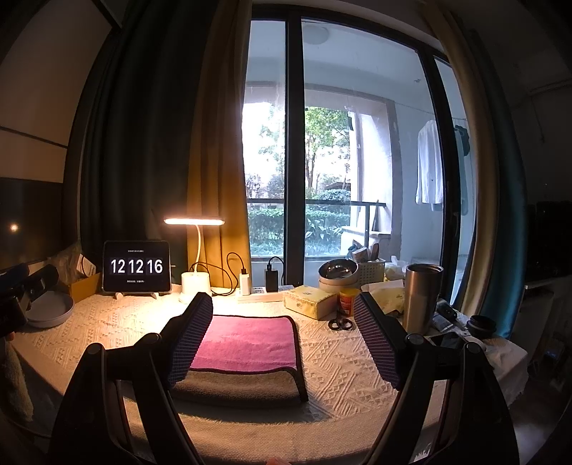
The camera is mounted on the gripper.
Along the viewing direction, how far away is the spot at x=236, y=216 in metres? Reply in plain English. Answer: The estimated depth of the spot at x=236, y=216 from the camera is 0.679 m.
Which has the larger distance to the camera, the spot at x=432, y=236 or the spot at x=339, y=351? Reply in plain English. Answer: Between the spot at x=339, y=351 and the spot at x=432, y=236, the one that lies farther from the camera is the spot at x=432, y=236.
Which one is closer to the lens, the spot at x=149, y=174 or the spot at x=428, y=148, in this image? Reply in plain English. Answer: For the spot at x=149, y=174 versus the spot at x=428, y=148, closer to the camera is the spot at x=149, y=174.
I'd like the distance from the camera to the spot at x=174, y=393. (Unit: metres) Reply in plain English. Answer: Measured from the camera, the spot at x=174, y=393 is 0.228 m away.
Where along the depth axis is the spot at x=403, y=210, counting from the camera in metres? Reply in plain English. Answer: The camera sees the spot at x=403, y=210 at a depth of 2.195 m.
